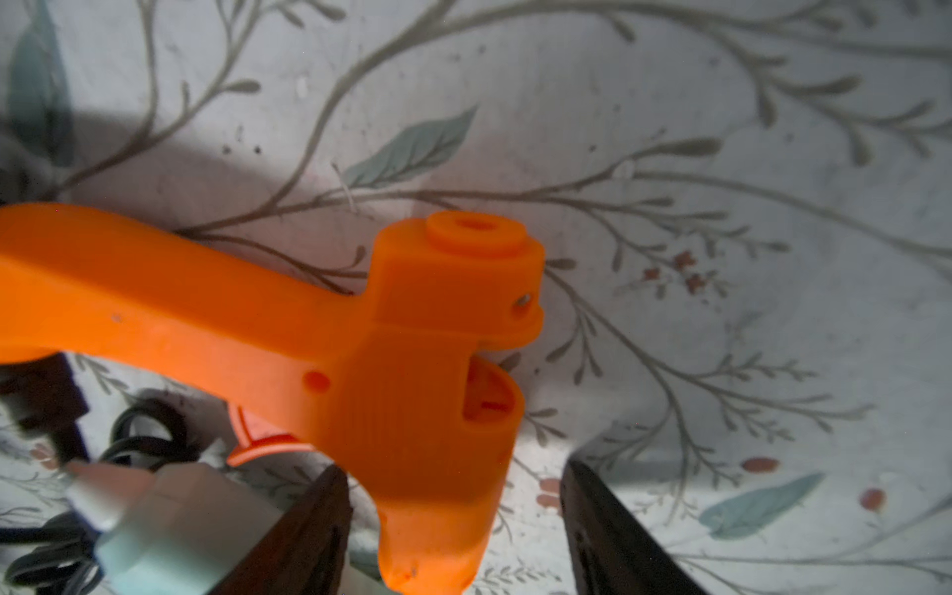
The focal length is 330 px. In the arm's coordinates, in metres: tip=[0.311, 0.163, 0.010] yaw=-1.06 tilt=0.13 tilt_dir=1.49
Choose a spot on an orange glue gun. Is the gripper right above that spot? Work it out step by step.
Orange glue gun: pixel (365, 373)
Where the gripper would land: (463, 482)
Offset right in the picture ≈ -0.015 m
Offset up in the picture ≈ 0.049 m
Picture right, in the arm's axes = (cos(yaw), sin(yaw)) = (cos(-1.06), sin(-1.06)) = (0.489, -0.872)
Picture up, in the arm's axes = (-sin(yaw), cos(yaw)) = (0.872, 0.489)
Move = offset right · picture right + offset up · picture up = -0.015 · (0.489, -0.872) + 0.049 · (0.872, 0.489) = (0.035, 0.037) m
Goal = tip + move = (0.311, 0.163) + (0.035, 0.037) = (0.346, 0.200) m
Distance to move = √(0.035² + 0.037²) = 0.051 m
Lined up (within 0.02 m)? 0.051 ≥ 0.02, so no
